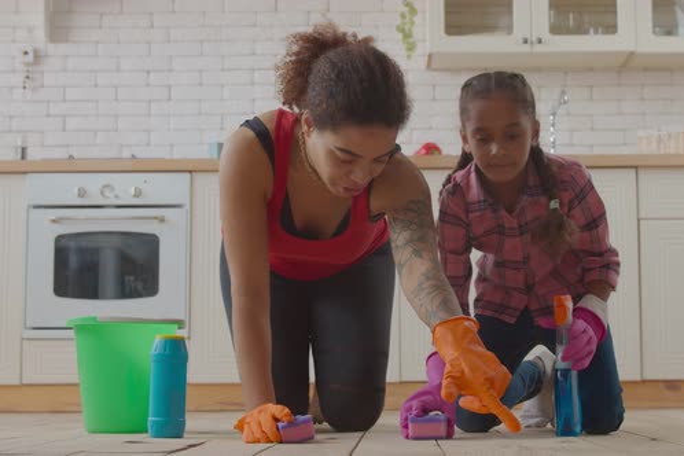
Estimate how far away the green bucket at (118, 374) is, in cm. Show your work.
Endpoints: (125, 318), (125, 433)
True size ≈ 24.6 cm
Apparent size = 433 − 318 = 115 px
Focal length ≈ 1030 px
Depth = focal length × true size ÷ apparent size = 1030 × 24.6 ÷ 115 = 220.3 cm
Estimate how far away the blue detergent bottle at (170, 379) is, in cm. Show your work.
Endpoints: (170, 334), (166, 438)
True size ≈ 19.7 cm
Apparent size = √((170 − 166)² + (438 − 334)²) = 104 px
Depth = focal length × true size ÷ apparent size = 1030 × 19.7 ÷ 104 = 195.1 cm
